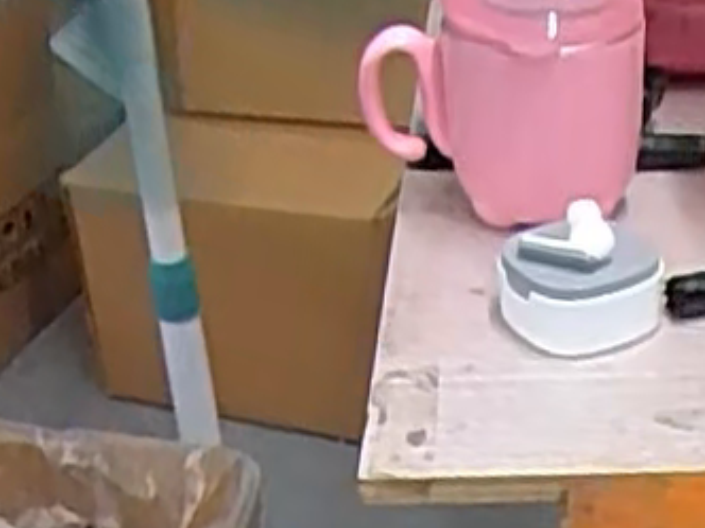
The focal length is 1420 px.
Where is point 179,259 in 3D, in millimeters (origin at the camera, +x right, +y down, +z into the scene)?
(-139, -3, 1181)

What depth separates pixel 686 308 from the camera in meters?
0.510

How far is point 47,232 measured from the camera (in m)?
1.850

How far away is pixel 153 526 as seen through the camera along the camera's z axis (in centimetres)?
92.5

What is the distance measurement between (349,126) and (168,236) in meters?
0.511

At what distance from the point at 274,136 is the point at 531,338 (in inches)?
48.40

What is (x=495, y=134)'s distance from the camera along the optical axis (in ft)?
1.858

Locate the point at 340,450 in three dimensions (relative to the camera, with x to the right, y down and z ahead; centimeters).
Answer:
(-1.3, 21.8, 166.8)

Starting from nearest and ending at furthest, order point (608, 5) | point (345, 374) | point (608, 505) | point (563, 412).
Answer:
point (608, 505) < point (563, 412) < point (608, 5) < point (345, 374)

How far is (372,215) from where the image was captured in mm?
1531

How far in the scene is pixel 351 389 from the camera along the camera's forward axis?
5.345 feet

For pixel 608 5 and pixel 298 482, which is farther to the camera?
pixel 298 482

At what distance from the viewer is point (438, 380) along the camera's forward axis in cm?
48.2

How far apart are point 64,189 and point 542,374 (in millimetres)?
1363

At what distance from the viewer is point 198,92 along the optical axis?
1823 millimetres

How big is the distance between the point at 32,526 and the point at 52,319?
951 mm

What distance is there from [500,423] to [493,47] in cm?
15.0

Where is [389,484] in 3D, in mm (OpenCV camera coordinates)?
(12, 69, 443)

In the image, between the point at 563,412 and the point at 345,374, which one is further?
the point at 345,374

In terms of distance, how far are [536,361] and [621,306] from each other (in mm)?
35

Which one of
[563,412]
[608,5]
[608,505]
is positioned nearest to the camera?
[608,505]

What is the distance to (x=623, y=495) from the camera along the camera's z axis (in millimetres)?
414

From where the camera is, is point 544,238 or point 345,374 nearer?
point 544,238
